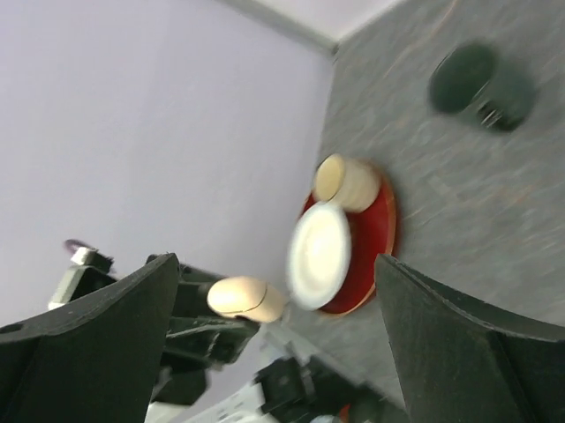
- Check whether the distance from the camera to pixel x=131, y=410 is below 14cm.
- Yep
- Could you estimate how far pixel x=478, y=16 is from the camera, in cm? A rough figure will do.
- It's roughly 51cm from the lens.
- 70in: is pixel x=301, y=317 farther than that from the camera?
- Nope
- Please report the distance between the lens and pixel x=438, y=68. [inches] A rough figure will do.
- It's 17in away.
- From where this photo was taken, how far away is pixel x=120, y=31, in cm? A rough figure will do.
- Depth: 71cm.
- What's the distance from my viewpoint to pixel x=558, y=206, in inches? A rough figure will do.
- It's about 14in away.
